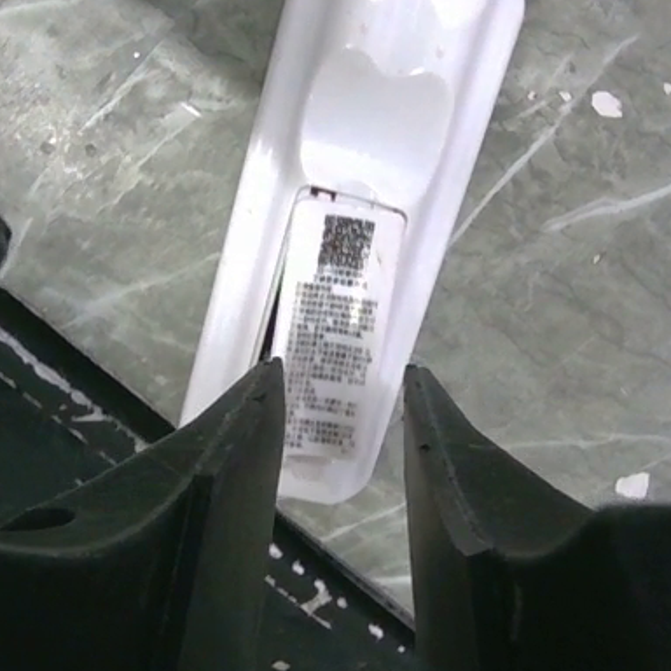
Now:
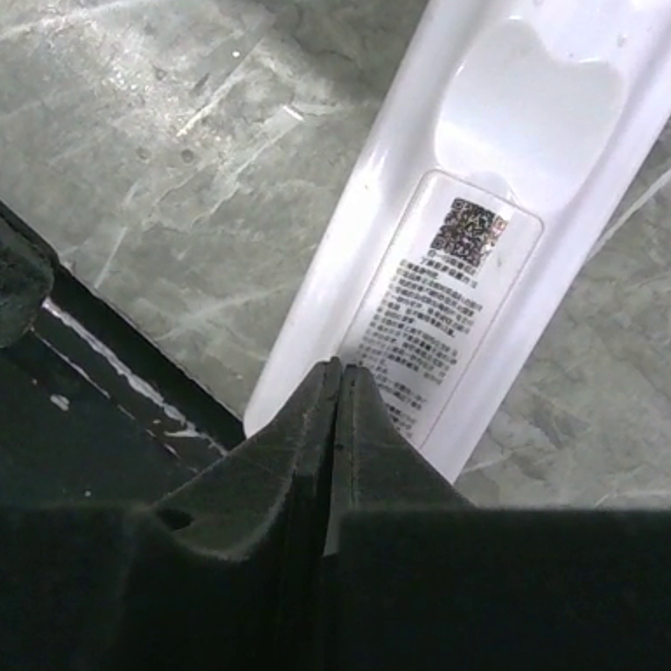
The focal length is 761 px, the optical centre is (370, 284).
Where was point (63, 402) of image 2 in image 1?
out of view
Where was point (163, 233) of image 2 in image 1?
[67, 223]
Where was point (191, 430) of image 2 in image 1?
[98, 414]
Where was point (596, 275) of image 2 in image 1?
[466, 250]
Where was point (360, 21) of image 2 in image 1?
[251, 27]
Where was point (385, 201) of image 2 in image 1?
[279, 184]
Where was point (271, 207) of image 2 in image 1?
[172, 196]
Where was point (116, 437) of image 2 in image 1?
[21, 426]
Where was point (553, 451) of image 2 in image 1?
hidden
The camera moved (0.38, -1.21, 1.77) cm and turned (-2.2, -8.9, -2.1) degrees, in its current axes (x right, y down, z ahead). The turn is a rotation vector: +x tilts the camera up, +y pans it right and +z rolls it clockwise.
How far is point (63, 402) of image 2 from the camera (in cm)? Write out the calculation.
Match in image 1: out of view, so can't triangulate
Depth ≈ 18.6 cm
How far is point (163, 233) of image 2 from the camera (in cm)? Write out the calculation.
Match in image 1: (67, 223)
Lens distortion: small
Without the rotation = (67, 223) rotated by (2.2, 8.9, 2.1) degrees = (199, 189)
Shift in y = 189 - 233 = -44 px
Pixels from centre = 189 - 284 = -95 px
Depth = (focal length * move down - pixels from centre * move ahead) / shift = (761 * (-1.21) - (-95) * 1.77) / (-44) = (-920.81 - (-168.15)) / (-44) = -752.66 / (-44) = 17.1 cm
